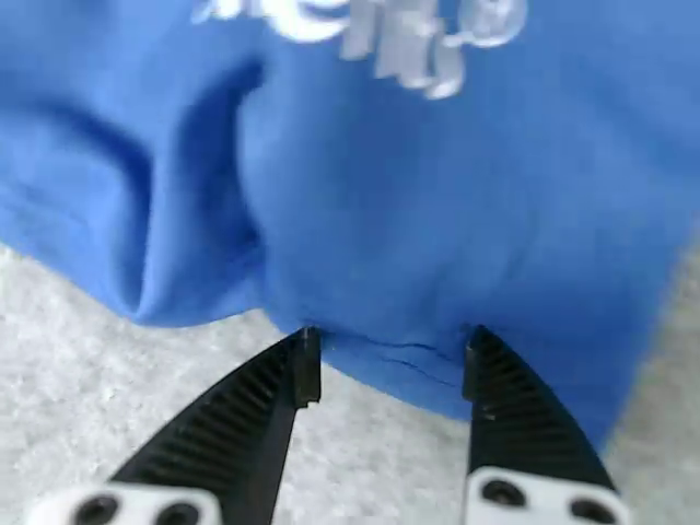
the surface at [461, 452] camera range ... 14.0 centimetres
camera depth of the surface at [466, 326] ... 12.6 centimetres
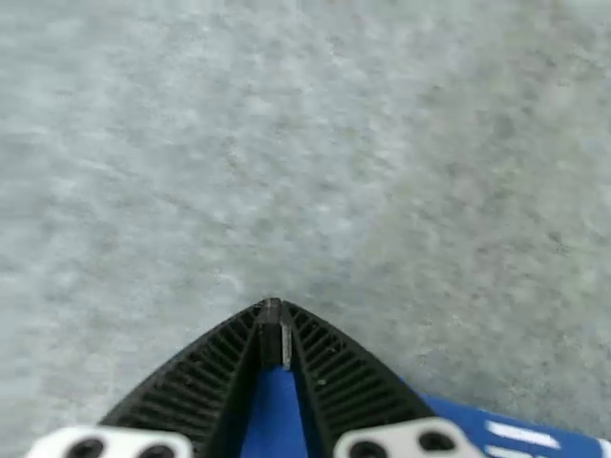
the surface at [28, 114] camera range ... 11.7 centimetres
camera depth of the surface at [406, 365] ... 12.7 centimetres
